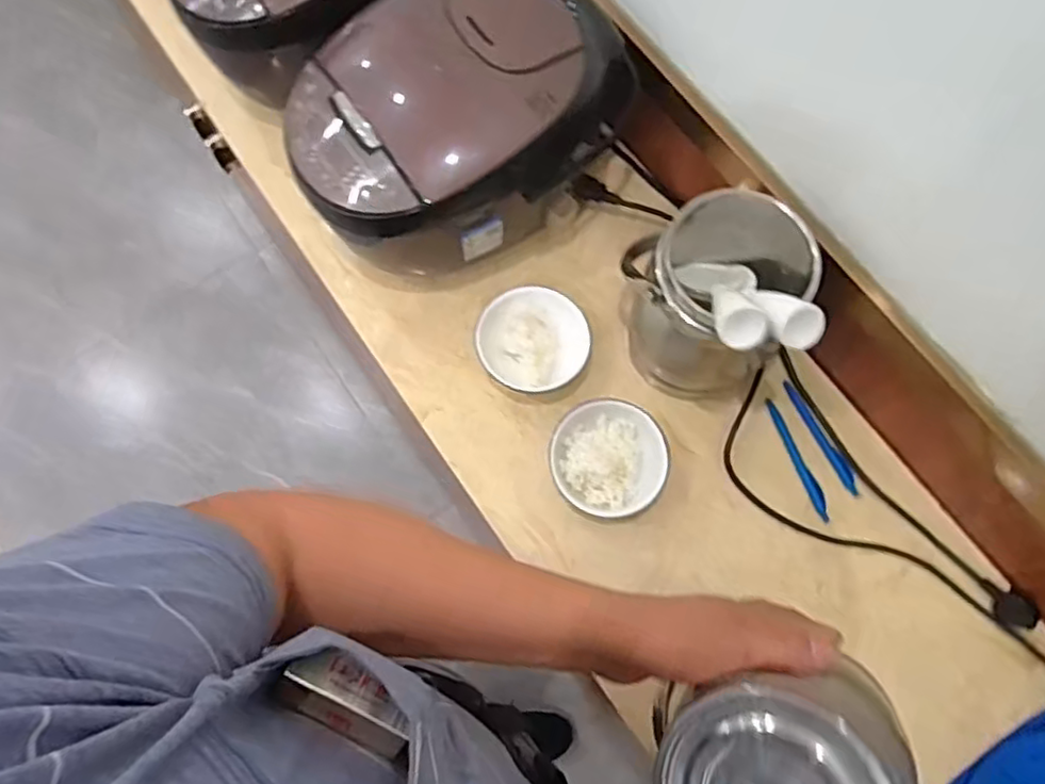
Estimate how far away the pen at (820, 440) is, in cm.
70.1
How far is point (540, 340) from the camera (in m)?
0.68
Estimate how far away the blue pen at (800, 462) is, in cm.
70.2
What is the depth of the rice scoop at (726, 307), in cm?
59.6
